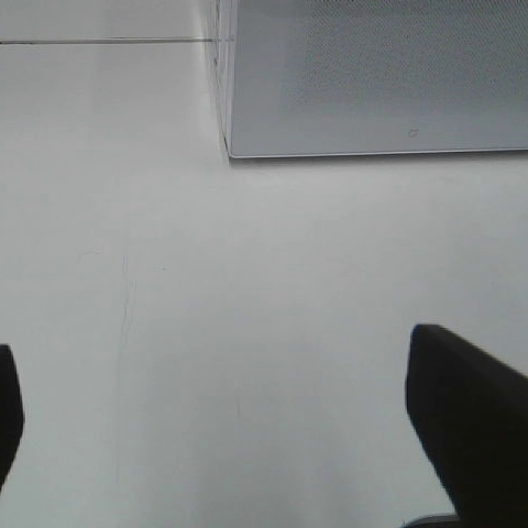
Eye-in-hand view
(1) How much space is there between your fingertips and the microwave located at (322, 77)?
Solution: About 39.1cm.
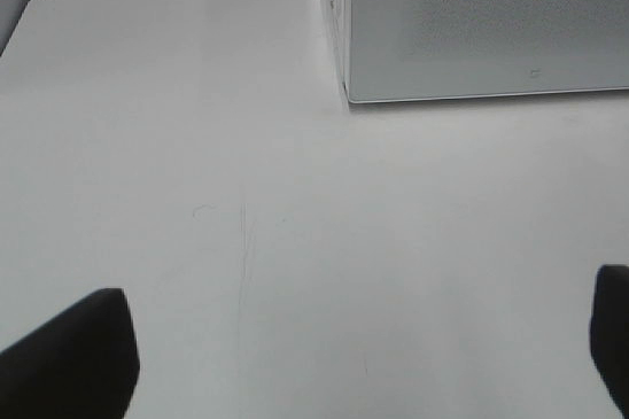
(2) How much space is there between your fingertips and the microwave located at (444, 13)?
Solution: About 39.9cm.
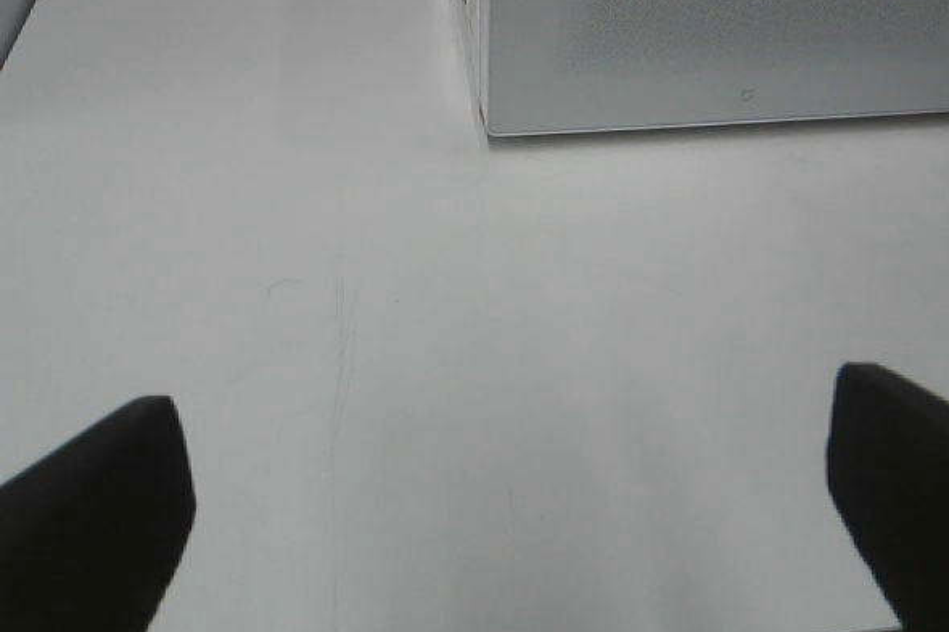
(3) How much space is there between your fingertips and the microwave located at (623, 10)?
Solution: About 40.0cm.
